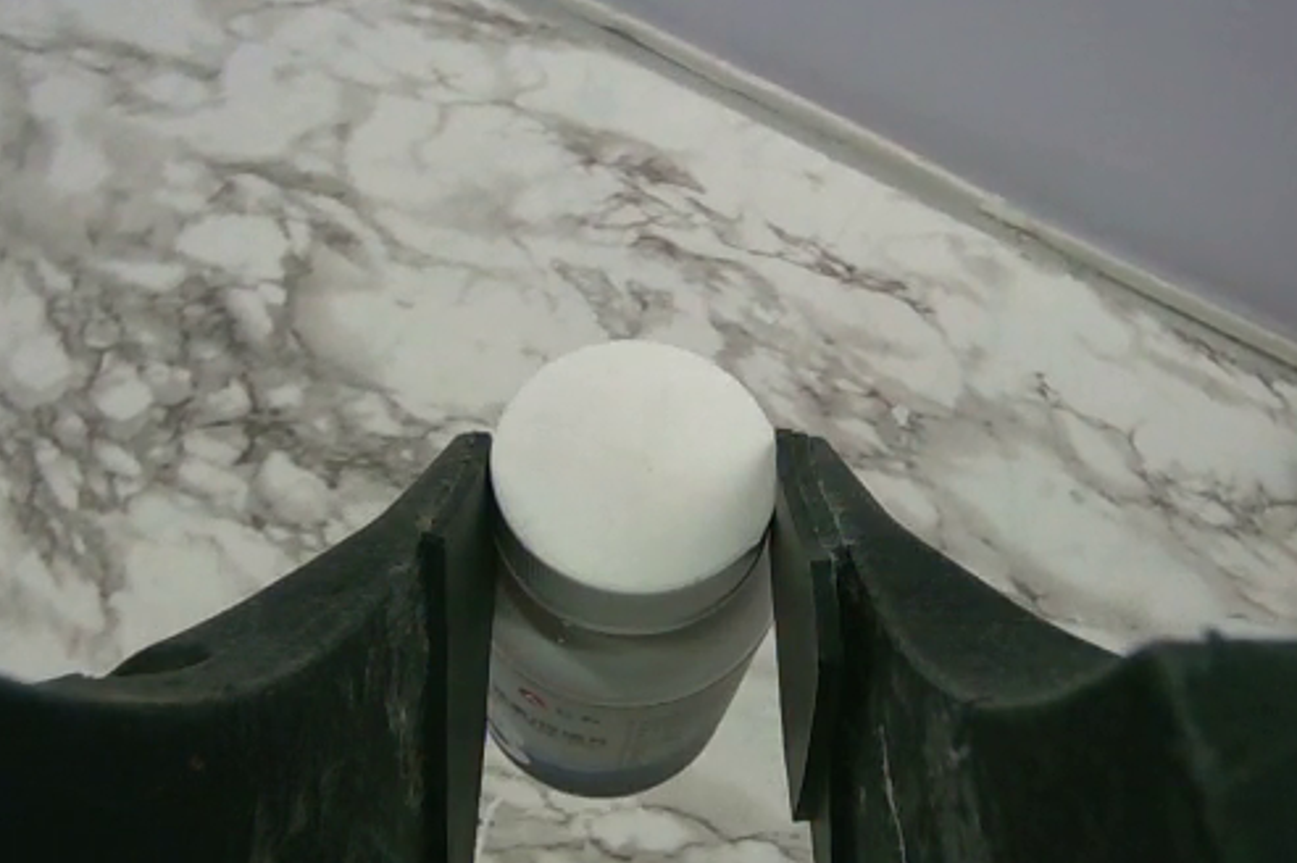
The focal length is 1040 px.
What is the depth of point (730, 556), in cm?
12.9
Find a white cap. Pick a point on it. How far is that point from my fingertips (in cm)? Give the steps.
Where the fingertips would meet: at (641, 455), depth ≈ 14.9 cm
White cap: at (635, 456), depth ≈ 13.6 cm
Forward = object depth - fingertip depth = 13.6 - 14.9 = -1.3 cm
Right of the fingertips ≈ 0.0 cm
Down from the fingertips ≈ -0.1 cm
Total distance = √(forward² + right² + down²) = √((-1.3)² + 0.0² + (-0.1)²) = 1.3 cm
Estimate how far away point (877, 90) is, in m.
0.617
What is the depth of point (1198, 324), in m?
0.571
